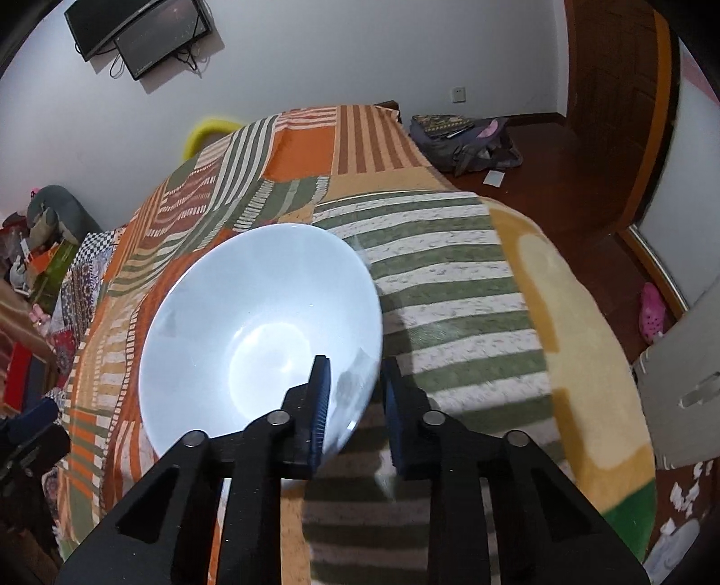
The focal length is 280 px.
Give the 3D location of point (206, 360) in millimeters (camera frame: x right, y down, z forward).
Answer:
(-94, 39, 159)

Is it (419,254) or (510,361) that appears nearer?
(510,361)

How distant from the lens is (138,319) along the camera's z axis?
22.5 centimetres

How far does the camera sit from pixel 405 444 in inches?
2.69

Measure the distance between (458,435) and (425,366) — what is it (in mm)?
63

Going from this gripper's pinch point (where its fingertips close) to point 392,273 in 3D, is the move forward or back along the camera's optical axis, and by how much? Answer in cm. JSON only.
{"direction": "forward", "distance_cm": 3.6}

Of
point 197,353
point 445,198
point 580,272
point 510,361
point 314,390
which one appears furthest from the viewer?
point 580,272

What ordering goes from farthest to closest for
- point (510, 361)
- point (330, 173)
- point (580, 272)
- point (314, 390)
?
point (580, 272) > point (330, 173) > point (510, 361) > point (314, 390)

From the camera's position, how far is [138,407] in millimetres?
157

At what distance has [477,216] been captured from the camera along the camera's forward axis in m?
0.174

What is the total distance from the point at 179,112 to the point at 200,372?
136.2cm

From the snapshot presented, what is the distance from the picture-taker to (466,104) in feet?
3.850

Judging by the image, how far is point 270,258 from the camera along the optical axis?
0.537ft

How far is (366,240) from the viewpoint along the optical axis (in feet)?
0.605

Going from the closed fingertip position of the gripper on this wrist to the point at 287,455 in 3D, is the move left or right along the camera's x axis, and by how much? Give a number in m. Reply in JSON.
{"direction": "left", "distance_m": 0.019}

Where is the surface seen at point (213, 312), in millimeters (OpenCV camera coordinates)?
(-91, 8, 167)

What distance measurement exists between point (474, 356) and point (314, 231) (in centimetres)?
10.4

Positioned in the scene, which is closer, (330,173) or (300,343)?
(300,343)

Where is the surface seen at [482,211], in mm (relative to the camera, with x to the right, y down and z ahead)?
(93, -62, 176)

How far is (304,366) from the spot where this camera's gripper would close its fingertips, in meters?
0.037

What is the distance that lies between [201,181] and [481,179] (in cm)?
112.5

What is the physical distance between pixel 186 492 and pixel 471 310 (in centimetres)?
14.5

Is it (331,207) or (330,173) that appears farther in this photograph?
(330,173)

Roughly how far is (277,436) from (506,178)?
1361mm

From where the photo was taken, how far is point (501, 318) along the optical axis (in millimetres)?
133

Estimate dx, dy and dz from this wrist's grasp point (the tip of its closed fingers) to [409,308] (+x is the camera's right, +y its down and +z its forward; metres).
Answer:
(0.030, -0.032, 0.021)

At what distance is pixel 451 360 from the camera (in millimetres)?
127
